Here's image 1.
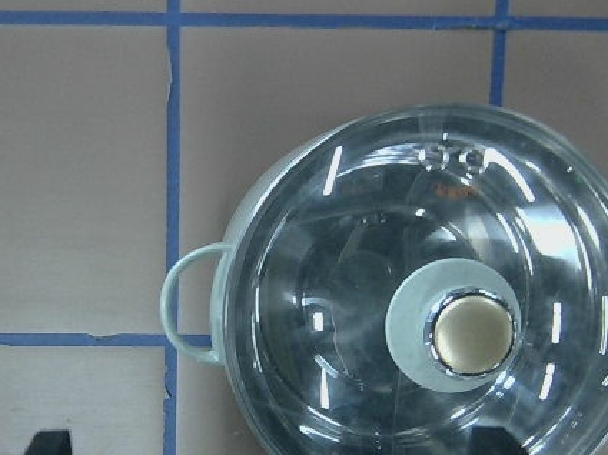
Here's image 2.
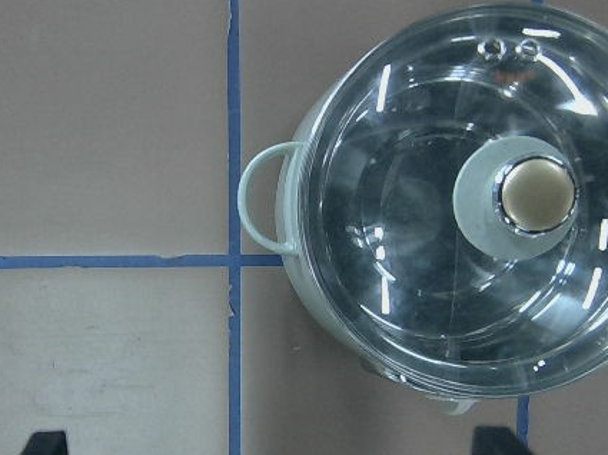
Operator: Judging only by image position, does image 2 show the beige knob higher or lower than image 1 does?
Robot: Higher.
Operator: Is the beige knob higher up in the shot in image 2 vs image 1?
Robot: Yes.
